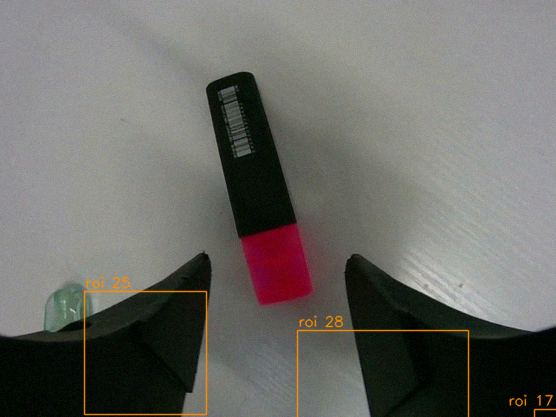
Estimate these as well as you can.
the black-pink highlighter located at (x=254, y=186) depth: 15 centimeters
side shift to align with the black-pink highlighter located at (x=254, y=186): left: 1 centimeter
